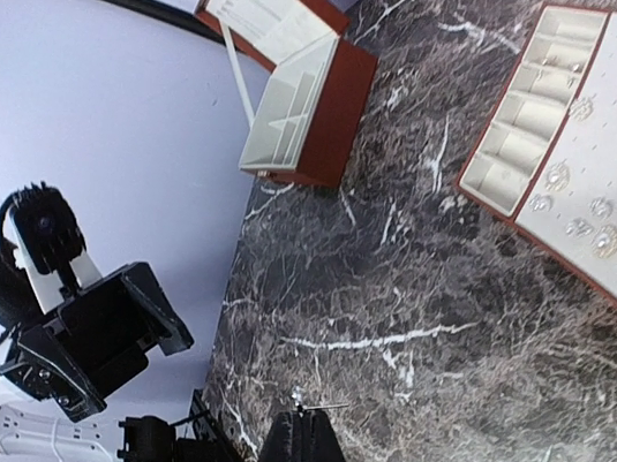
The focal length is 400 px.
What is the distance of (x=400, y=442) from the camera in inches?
10.28

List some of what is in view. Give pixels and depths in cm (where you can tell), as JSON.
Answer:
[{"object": "cream-lined tray", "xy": [518, 157], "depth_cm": 22.5}, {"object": "tiny silvery stud", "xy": [299, 395]}]

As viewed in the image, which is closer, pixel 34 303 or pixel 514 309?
pixel 514 309

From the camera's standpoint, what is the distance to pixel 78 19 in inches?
24.88

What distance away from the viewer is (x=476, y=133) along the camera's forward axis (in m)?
0.284

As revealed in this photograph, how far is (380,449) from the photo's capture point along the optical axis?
276 mm

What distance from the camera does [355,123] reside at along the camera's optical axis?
44.7 cm

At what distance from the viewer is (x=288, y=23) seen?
480mm

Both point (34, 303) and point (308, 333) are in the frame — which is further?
point (308, 333)

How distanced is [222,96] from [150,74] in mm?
157

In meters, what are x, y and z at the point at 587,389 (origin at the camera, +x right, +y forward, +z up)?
(0.146, 0.160, -0.083)

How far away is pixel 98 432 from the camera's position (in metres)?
0.430

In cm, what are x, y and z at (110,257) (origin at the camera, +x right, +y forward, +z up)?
(-36.4, 66.4, -5.0)

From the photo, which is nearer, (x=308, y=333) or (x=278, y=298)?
(x=308, y=333)

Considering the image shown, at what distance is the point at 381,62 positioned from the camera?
0.442 m

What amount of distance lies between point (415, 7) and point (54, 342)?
48.0cm

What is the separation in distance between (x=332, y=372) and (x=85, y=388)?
9.51 inches

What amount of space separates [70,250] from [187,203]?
53.1cm
